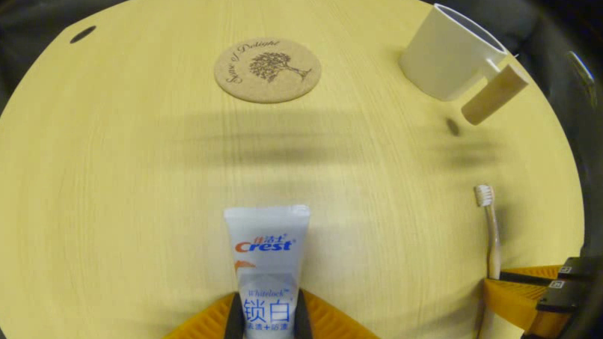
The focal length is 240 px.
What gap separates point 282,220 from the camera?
0.107m

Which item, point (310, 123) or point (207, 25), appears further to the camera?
point (207, 25)

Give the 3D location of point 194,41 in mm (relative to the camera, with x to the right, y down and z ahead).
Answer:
(-108, -164, 205)

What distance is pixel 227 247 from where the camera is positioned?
138mm

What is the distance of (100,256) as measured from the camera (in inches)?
4.66

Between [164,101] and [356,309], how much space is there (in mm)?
238

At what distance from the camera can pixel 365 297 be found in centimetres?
13.7

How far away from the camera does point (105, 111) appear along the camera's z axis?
16.3cm

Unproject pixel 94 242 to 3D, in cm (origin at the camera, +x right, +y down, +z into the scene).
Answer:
(-15.7, 5.9, 12.1)

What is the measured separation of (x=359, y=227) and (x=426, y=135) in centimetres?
11.3

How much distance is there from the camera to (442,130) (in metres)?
0.196

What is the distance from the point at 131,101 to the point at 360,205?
22.0 cm

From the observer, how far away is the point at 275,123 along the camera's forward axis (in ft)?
0.571

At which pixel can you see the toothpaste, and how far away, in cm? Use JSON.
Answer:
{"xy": [266, 282], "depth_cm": 10.5}

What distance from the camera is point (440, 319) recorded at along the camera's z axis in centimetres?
13.5

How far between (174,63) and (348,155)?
0.190 meters

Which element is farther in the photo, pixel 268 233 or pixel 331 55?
pixel 331 55
